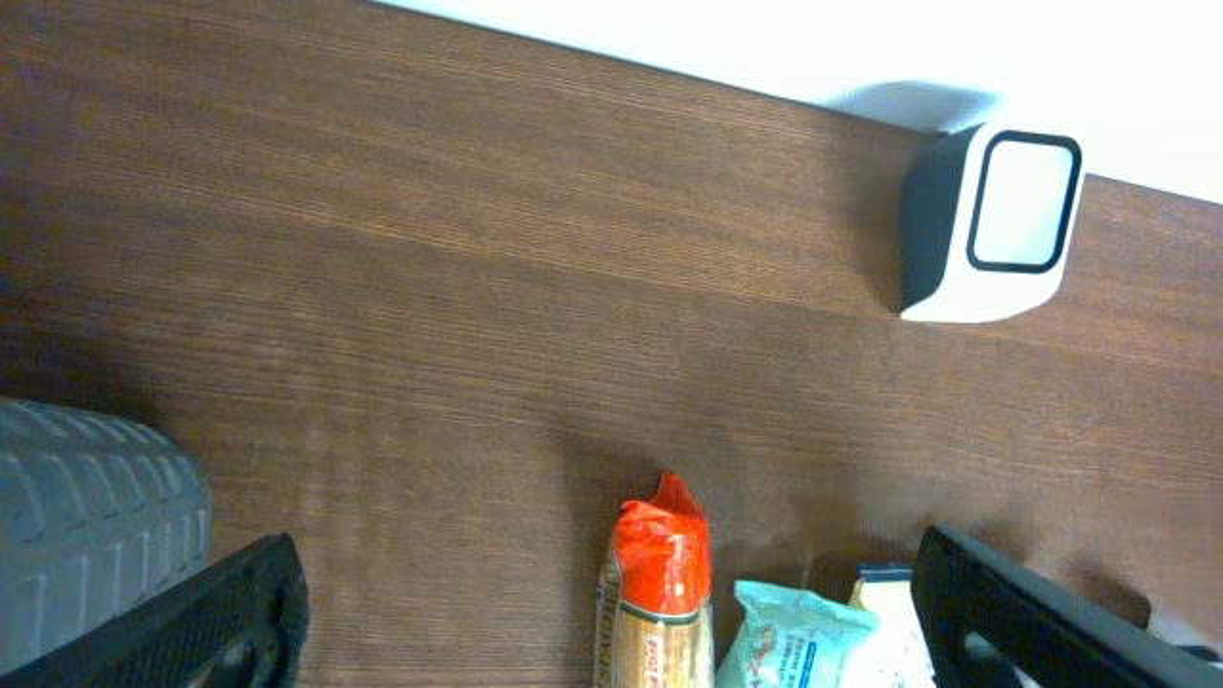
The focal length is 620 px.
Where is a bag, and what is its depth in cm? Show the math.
Pixel: (656, 580)
Endpoints: (600, 580), (709, 580)
Apparent span = 709 - 600 = 109 px
True span ~ 6.1 cm
Depth = focal length * true span / apparent span = 620 * 6.1 / 109 = 34.7 cm
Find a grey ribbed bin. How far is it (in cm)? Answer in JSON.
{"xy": [104, 490], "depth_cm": 23.2}
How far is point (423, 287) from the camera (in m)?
0.38
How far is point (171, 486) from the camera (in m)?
0.29
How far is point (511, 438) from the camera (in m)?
0.38
